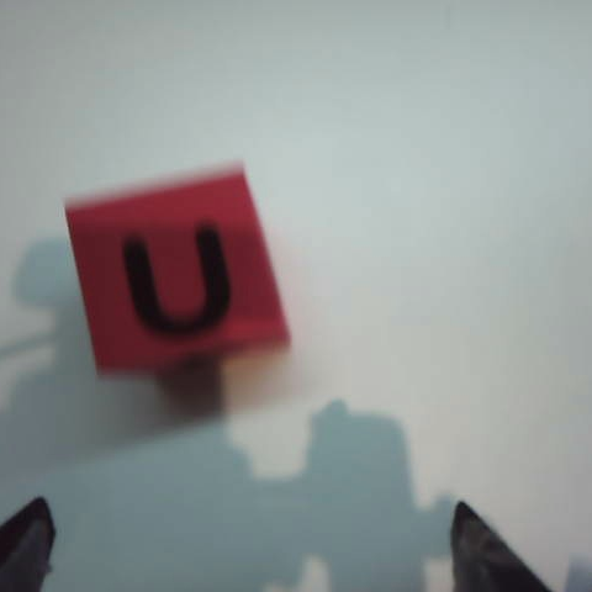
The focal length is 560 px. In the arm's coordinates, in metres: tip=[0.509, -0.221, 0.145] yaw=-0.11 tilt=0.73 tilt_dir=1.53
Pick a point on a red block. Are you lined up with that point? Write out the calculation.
Red block: pixel (173, 262)
Spot straight below the gripper: (290, 472)
Error right in the picture: about -0.030 m
Error up in the picture: about 0.058 m
Picture right, in the arm's axes = (cos(yaw), sin(yaw)) = (cos(-0.11), sin(-0.11)) = (0.994, -0.110)
Picture up, in the arm's axes = (-sin(yaw), cos(yaw)) = (0.110, 0.994)
Move = error right * picture right + error up * picture up = -0.030 * (0.994, -0.110) + 0.058 * (0.110, 0.994) = (-0.023, 0.061) m
New position = tip + move = (0.509, -0.221) + (-0.023, 0.061) = (0.486, -0.160) m
Length of the move = sqrt((-0.023)^2 + 0.061^2) = 0.065 m
Lined up (within 0.02 m)? 0.065 >= 0.02, so no
